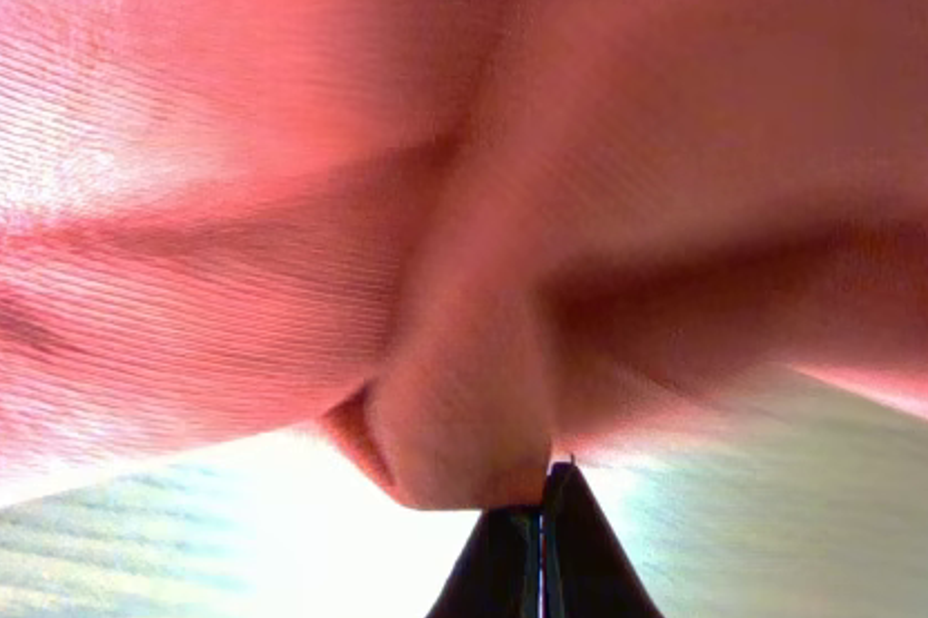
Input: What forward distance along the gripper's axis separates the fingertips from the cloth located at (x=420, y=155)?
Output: 0.044m.
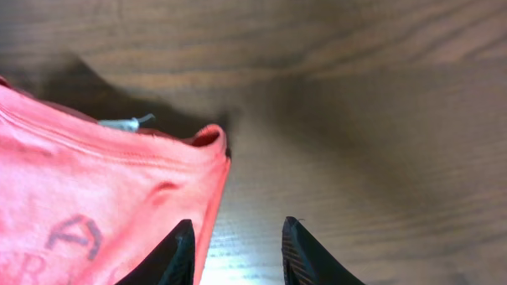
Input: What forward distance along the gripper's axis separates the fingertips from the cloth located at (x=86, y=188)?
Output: 0.086m.
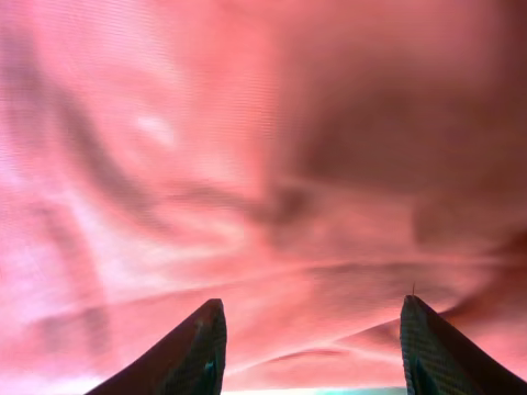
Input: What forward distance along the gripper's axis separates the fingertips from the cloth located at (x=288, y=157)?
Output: 0.037m.
